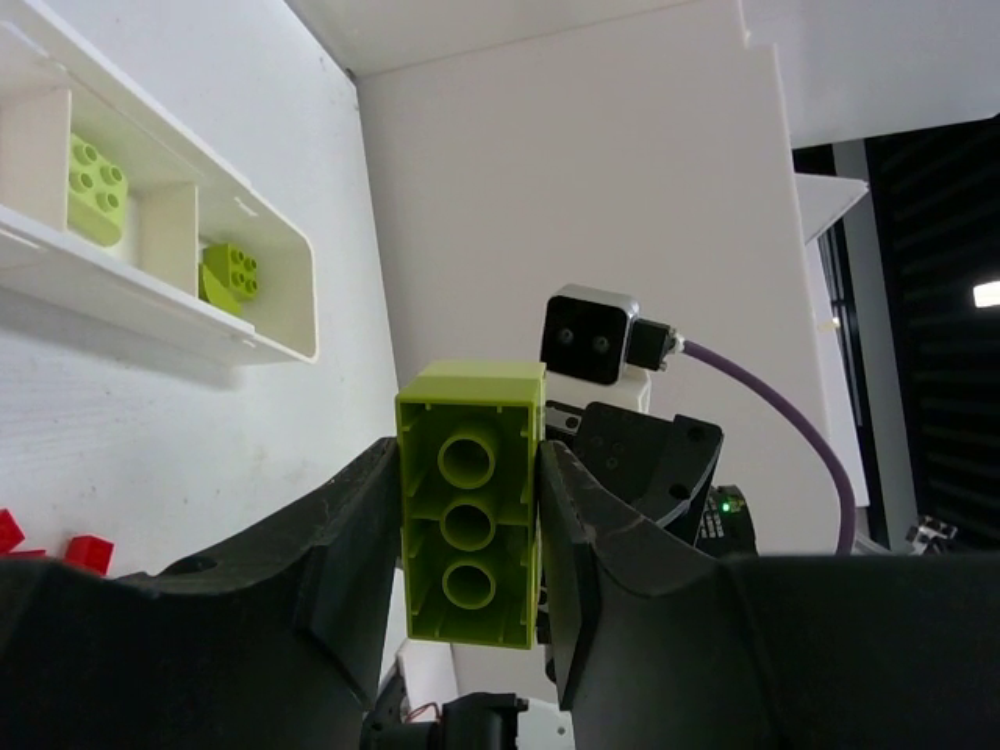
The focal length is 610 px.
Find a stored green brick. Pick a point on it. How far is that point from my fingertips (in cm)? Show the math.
Where the fingertips would meet: at (479, 450), depth ≈ 14.9 cm
Stored green brick: at (227, 261), depth ≈ 40.9 cm
Ahead = object depth − fingertip depth = 40.9 − 14.9 = 26.0 cm
Right of the fingertips ≈ -18.0 cm
Down from the fingertips ≈ -9.8 cm
Straight-line distance = √(ahead² + right² + down²) = √(26.0² + (-18.0)² + (-9.8)²) = 33.1 cm
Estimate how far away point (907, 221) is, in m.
3.23
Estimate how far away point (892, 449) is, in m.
3.42
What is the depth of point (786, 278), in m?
0.77
